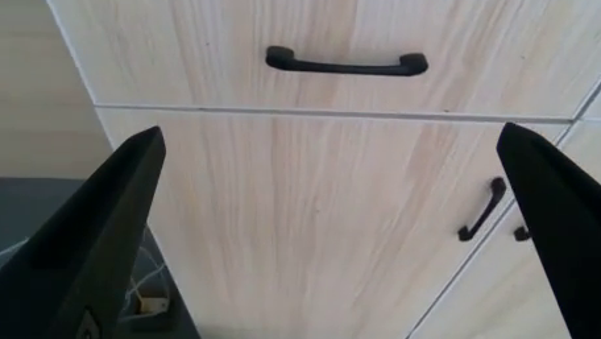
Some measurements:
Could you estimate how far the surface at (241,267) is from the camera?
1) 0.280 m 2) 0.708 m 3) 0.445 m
2
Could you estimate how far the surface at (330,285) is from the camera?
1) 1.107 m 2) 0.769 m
2
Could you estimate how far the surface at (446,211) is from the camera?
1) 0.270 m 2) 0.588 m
2
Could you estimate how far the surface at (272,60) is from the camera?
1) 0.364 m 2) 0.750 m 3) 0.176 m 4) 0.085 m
1
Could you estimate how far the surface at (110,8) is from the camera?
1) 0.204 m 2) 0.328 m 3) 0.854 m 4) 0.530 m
2
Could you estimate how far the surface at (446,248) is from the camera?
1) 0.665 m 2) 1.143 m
1
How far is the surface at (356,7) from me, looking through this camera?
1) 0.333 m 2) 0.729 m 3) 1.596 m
1
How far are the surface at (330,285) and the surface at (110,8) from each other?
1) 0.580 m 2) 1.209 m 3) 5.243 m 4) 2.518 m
1
